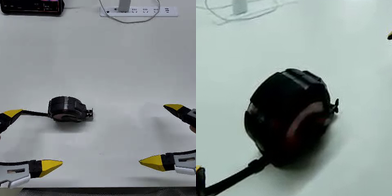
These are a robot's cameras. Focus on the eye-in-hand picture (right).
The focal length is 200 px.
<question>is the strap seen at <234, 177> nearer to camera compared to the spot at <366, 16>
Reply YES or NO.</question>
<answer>YES</answer>
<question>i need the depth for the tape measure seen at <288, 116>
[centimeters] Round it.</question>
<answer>Maybe 15 cm.</answer>
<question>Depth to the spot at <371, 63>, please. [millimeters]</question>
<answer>345 mm from the camera.</answer>
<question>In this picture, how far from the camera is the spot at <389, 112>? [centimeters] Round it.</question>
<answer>About 25 cm.</answer>
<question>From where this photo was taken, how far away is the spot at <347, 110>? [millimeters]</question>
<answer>Its depth is about 260 mm.</answer>
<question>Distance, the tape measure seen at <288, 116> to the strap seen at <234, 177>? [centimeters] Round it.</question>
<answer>About 9 cm apart.</answer>
